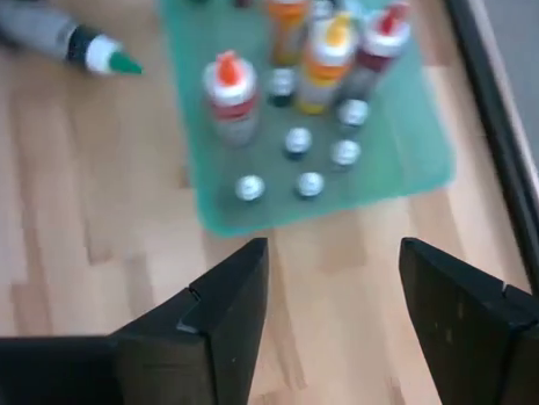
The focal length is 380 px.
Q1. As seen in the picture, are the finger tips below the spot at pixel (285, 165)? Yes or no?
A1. Yes.

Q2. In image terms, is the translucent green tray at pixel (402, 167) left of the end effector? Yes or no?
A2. No.

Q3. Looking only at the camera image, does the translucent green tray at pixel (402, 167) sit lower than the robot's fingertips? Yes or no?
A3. No.

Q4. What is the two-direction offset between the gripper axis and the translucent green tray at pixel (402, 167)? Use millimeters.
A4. Right: 75 mm, down: 41 mm.

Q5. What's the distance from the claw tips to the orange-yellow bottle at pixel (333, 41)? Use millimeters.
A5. 180 mm.

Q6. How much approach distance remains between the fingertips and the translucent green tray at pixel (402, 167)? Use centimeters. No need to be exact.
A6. 23 cm.

